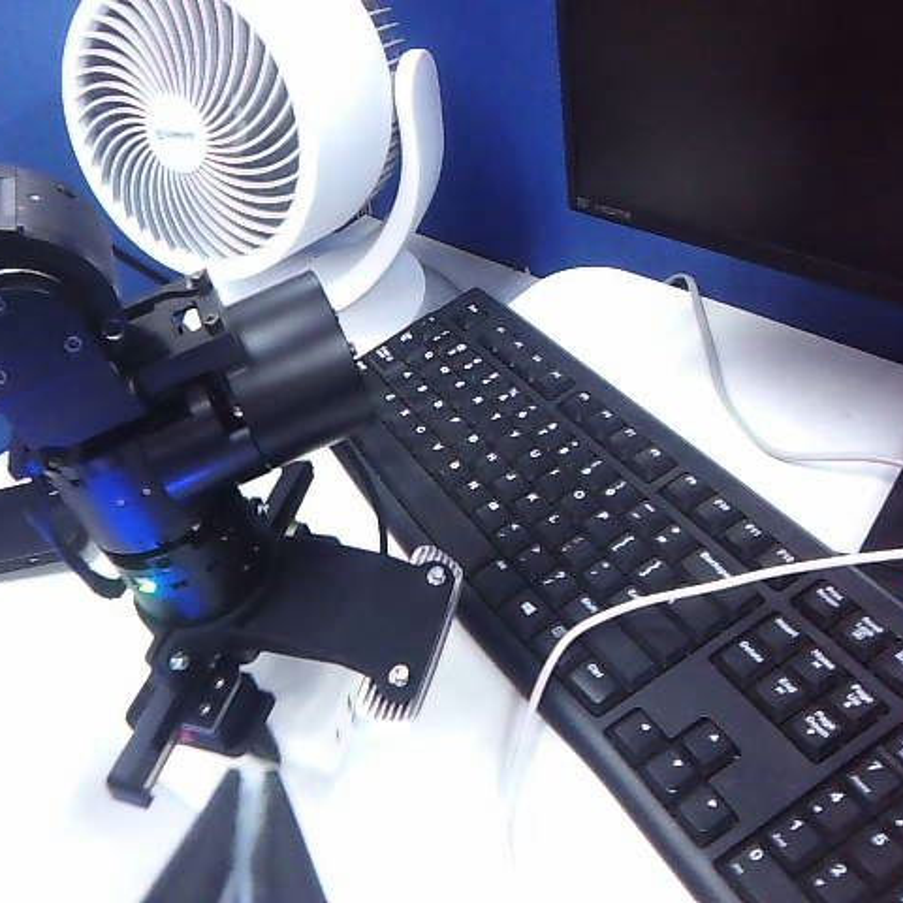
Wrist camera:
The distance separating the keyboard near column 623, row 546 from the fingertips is 35.9 centimeters.
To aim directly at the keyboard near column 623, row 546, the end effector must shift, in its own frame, down.
